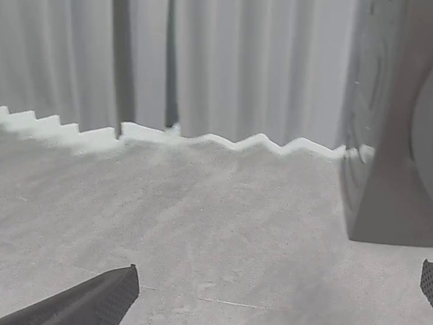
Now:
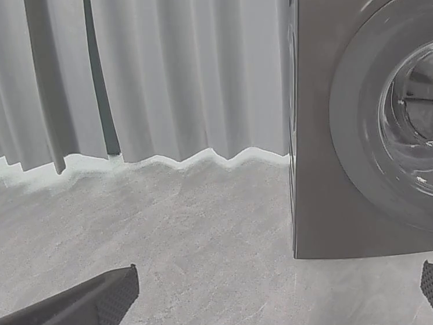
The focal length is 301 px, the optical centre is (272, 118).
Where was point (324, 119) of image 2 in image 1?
[406, 117]
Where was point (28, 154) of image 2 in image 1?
[86, 116]
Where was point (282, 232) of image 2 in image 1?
[335, 216]
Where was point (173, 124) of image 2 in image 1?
[236, 107]
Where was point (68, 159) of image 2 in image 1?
[125, 127]
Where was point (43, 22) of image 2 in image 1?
out of view
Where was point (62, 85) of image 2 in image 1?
[132, 55]
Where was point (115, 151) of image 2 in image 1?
[171, 124]
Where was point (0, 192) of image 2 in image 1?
[49, 149]
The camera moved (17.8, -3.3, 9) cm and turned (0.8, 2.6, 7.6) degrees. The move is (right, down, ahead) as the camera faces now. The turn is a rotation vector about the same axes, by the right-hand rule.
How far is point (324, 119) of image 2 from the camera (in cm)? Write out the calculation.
Match in image 1: (406, 117)
Lens distortion: too large to triangulate
Depth ≈ 58.9 cm
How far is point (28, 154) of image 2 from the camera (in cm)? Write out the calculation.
Match in image 1: (86, 116)
Lens distortion: too large to triangulate
Depth ≈ 102.7 cm
